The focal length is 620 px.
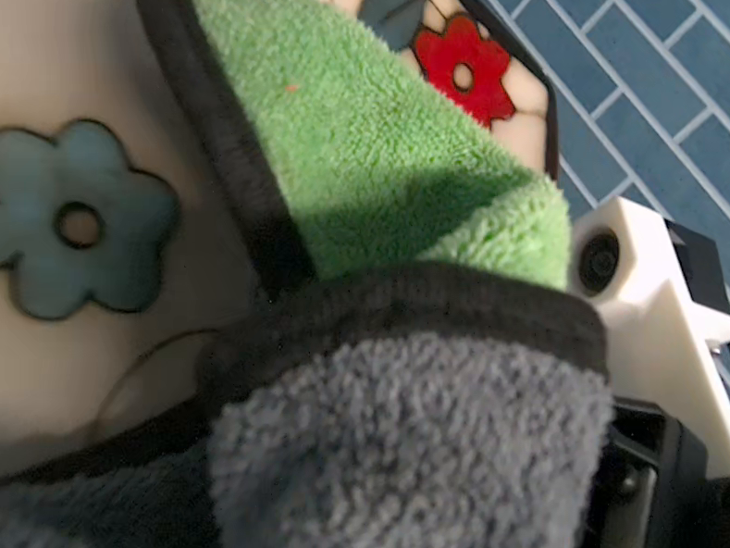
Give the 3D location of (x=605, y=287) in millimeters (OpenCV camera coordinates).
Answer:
(65, 3, 163)

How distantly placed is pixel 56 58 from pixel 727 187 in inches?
20.28

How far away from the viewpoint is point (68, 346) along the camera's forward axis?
9.9 cm

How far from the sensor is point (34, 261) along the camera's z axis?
0.10 meters

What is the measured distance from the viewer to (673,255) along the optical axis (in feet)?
0.52

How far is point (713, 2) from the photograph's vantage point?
467 mm

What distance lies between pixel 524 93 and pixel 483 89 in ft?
0.05

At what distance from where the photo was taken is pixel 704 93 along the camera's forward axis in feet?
1.59

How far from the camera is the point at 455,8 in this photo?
0.566ft

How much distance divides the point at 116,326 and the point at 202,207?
23 millimetres

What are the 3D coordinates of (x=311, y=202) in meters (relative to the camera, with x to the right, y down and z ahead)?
(-0.008, -0.010, 0.095)

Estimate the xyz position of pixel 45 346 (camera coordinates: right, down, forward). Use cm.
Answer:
(-4.7, 1.0, 9.8)

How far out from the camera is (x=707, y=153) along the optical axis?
0.49 meters

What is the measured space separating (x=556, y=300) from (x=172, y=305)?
0.06m

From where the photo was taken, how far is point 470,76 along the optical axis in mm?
168

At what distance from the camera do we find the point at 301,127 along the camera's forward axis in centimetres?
10.1
